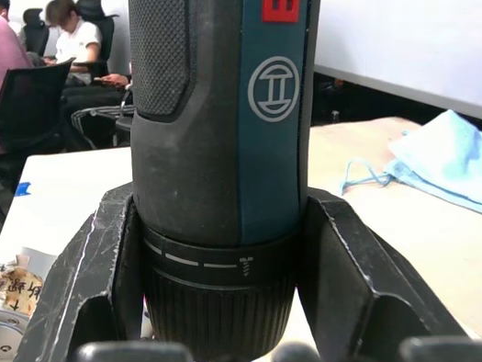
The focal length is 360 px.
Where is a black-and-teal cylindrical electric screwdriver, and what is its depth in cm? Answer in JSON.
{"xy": [224, 5], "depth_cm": 5.7}
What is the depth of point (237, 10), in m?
0.06
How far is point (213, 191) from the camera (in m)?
0.07
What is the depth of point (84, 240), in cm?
6.7
